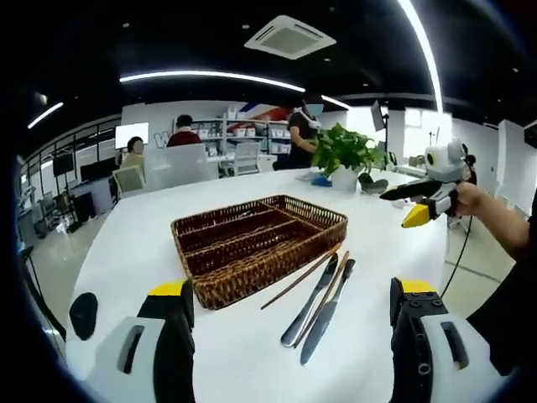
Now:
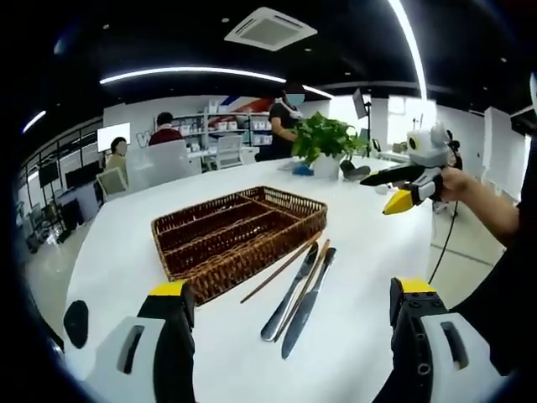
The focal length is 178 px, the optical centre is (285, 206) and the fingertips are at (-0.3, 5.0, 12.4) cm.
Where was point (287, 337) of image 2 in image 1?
[306, 344]
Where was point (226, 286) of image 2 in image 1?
[247, 292]
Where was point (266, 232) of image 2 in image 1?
[287, 240]
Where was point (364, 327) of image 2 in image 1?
[379, 337]
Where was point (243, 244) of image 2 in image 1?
[265, 251]
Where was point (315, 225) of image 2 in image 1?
[336, 236]
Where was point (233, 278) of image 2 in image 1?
[255, 284]
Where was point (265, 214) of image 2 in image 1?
[288, 223]
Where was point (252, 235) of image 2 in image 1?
[274, 243]
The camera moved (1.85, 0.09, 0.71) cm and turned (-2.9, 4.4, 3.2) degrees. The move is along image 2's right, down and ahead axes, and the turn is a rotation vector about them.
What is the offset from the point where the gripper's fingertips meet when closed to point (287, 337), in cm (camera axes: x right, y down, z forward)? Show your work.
Same point in image 1: (306, 344)
Lens distortion: too large to triangulate
Depth ≈ 16.7 cm
Right of the camera ≈ 0.2 cm
Down from the camera ≈ 15.2 cm
From the fingertips = (right, down, depth) - fingertips = (0.2, 15.2, 16.7) - (-0.3, 5.0, 12.4) = (0.5, 10.2, 4.3) cm
Between the fingers? no
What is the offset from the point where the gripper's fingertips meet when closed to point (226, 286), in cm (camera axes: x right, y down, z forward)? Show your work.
Same point in image 1: (247, 292)
Lens distortion: too large to triangulate
Depth ≈ 23.1 cm
Right of the camera ≈ -8.5 cm
Down from the camera ≈ 11.7 cm
From the fingertips = (right, down, depth) - fingertips = (-8.5, 11.7, 23.1) - (-0.3, 5.0, 12.4) = (-8.2, 6.7, 10.7) cm
Between the fingers? no
